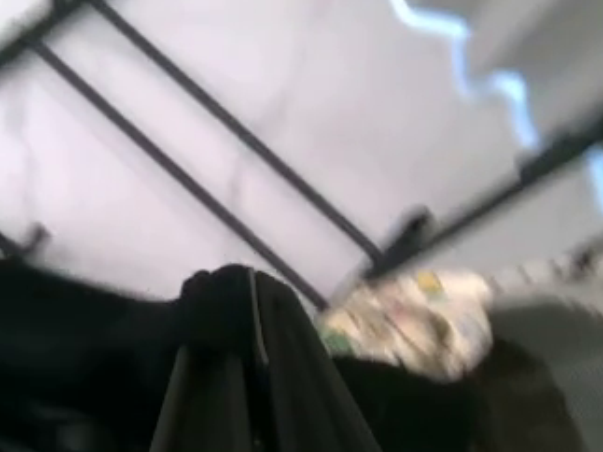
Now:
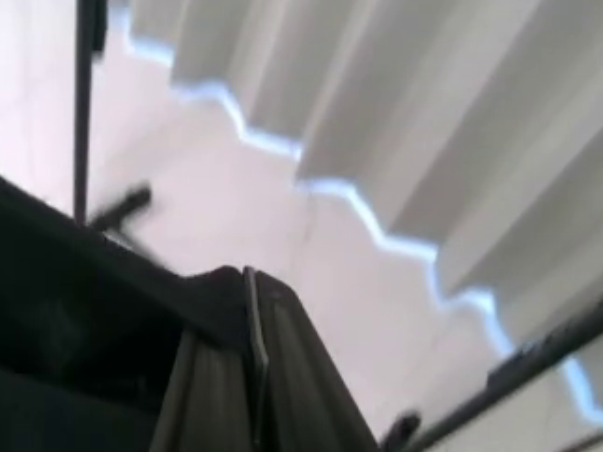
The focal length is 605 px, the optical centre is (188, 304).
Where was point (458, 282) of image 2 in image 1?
[485, 64]
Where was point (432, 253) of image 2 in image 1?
[459, 29]
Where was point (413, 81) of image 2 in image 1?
out of view
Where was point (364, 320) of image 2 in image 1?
[379, 108]
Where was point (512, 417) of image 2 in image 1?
[528, 214]
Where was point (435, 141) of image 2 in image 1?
out of view
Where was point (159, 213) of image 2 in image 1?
out of view
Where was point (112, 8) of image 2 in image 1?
out of view
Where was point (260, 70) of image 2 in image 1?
out of view
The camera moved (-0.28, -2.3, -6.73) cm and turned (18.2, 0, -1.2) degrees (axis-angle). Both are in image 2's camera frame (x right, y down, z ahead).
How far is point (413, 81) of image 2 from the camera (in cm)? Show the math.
In image 1: out of view, so can't triangulate
Depth by eye ≈ 114.5 cm
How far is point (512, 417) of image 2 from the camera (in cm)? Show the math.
In image 1: (528, 214)
Lens distortion: small
Without the rotation = (528, 214) rotated by (-18.2, 0, 1.2) degrees = (530, 415)
Parallax in x = 530 − 512 = 18 px
Pixels from centre = 530 − 188 = 342 px
Depth = (focal length × move right − pixels from centre × move ahead) ÷ parallax = (605 × (-0.28) − 342 × (-6.73)) ÷ 18 = (-169.4 − (-2301.66)) ÷ 18 = 2132.26 ÷ 18 = 118.5 cm
